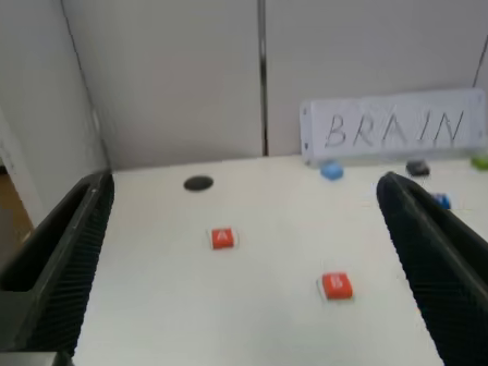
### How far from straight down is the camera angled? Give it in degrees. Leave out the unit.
58

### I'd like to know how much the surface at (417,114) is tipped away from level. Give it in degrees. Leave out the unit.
59

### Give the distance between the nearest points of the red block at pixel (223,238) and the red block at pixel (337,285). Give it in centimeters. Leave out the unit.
13.6

